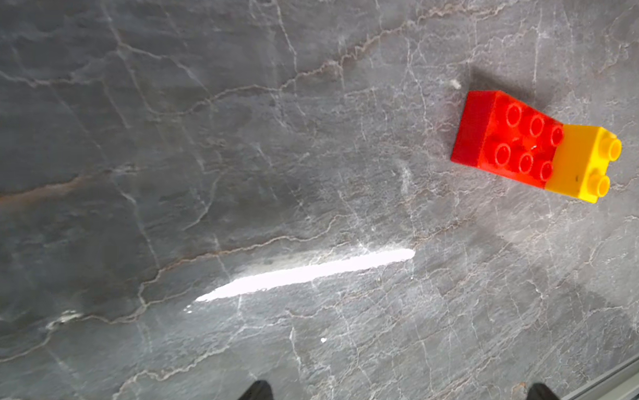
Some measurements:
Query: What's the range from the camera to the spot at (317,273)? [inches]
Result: Roughly 5.7 inches
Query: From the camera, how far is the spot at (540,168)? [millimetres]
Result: Roughly 145 millimetres
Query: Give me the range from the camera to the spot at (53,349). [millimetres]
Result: Roughly 123 millimetres
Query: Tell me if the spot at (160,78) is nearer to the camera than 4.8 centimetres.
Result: Nope
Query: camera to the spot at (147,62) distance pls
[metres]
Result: Roughly 0.114 metres
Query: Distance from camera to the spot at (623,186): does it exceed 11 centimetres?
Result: Yep
